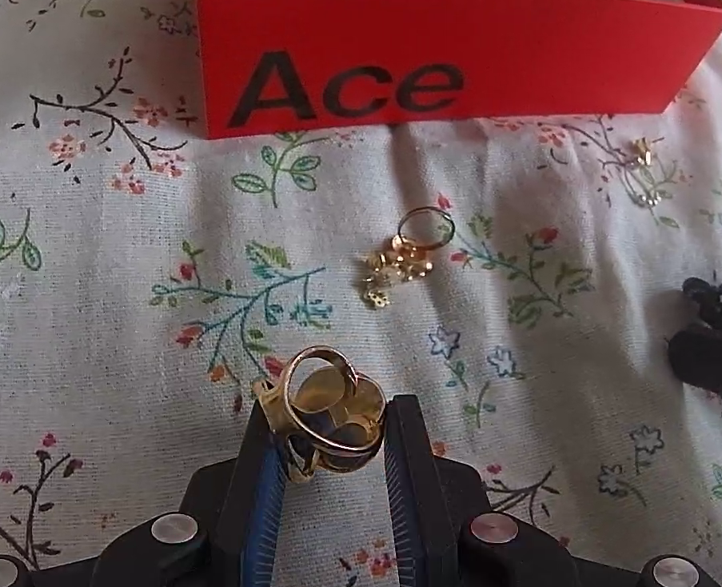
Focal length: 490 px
Query: Find a gold earring and give the pixel.
Result: [641, 172]
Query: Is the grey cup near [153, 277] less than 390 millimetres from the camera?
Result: The camera can't see the grey cup from here.
Query: Let me know the depth of the surface at [636, 63]. I need it in mm.
Result: 178 millimetres or so.
